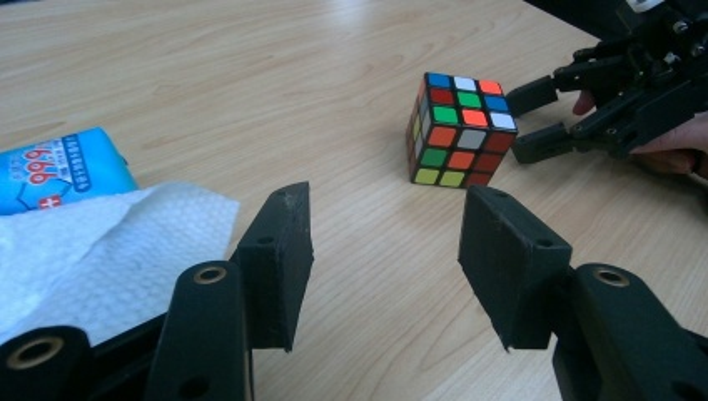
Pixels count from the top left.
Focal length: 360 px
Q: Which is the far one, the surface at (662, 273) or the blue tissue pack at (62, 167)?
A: The surface at (662, 273).
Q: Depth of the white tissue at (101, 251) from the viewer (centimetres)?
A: 11.8 cm.
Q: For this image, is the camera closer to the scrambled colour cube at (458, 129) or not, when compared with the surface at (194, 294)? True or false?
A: False.
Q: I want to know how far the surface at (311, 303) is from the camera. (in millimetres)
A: 197 mm.
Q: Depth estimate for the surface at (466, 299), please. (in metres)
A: 0.209 m.
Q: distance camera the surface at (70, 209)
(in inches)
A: 4.8 in.
